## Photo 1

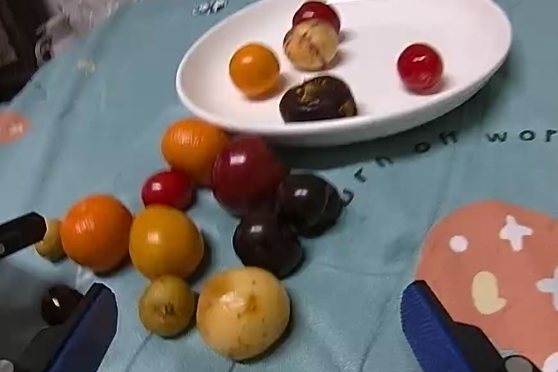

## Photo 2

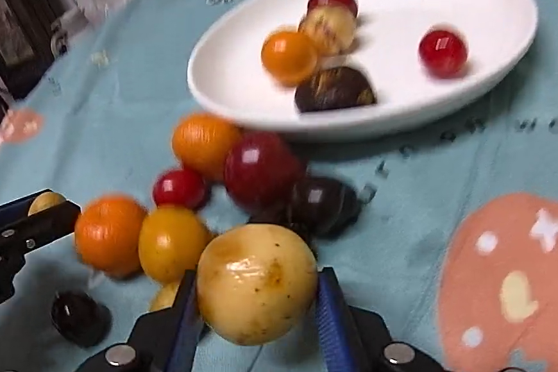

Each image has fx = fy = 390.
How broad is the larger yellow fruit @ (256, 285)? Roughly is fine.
Roughly 3 cm
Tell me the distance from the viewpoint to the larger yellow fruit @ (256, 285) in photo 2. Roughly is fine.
Roughly 10 cm
